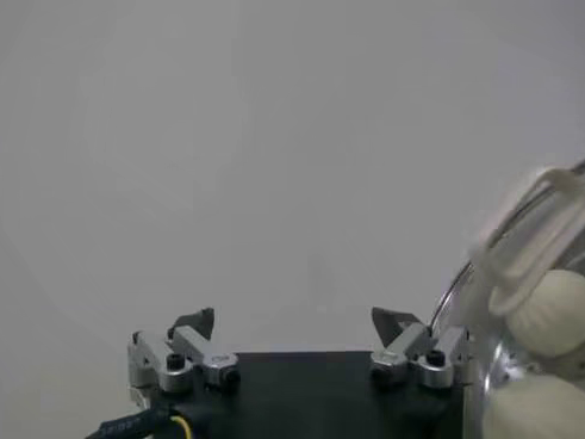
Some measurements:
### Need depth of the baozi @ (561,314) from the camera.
approx. 32cm

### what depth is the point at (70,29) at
approx. 61cm

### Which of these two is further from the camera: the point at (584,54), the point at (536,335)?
the point at (584,54)

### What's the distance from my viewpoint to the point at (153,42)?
approx. 62cm

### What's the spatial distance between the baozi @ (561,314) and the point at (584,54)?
approx. 53cm

